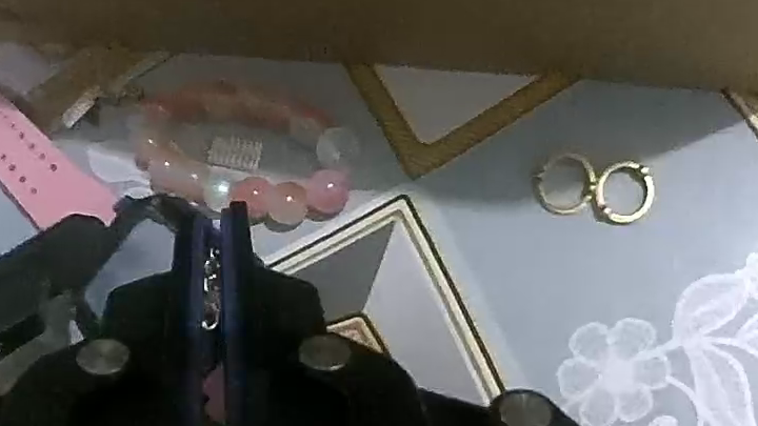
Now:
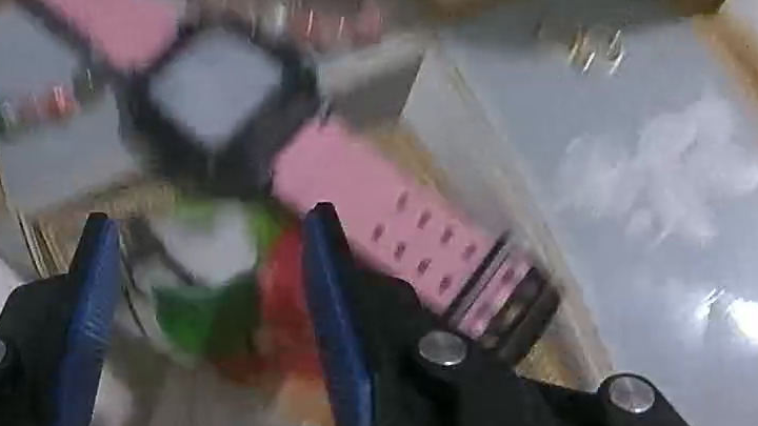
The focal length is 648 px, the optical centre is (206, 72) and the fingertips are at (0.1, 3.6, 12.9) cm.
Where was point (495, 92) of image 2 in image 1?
[485, 265]
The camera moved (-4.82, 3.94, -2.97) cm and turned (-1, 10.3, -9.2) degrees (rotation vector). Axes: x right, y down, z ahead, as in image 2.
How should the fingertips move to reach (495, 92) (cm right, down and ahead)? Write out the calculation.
Same point in image 1: (485, 265)
Lens distortion: too large to triangulate
Depth by eye ≈ 15.9 cm
Right of the camera ≈ 7.6 cm
Down from the camera ≈ 0.5 cm
Offset = (right, down, depth) − fingertips = (7.6, 0.5, 15.9) − (0.1, 3.6, 12.9) = (7.5, -3.1, 3.0) cm
Between the fingers? no
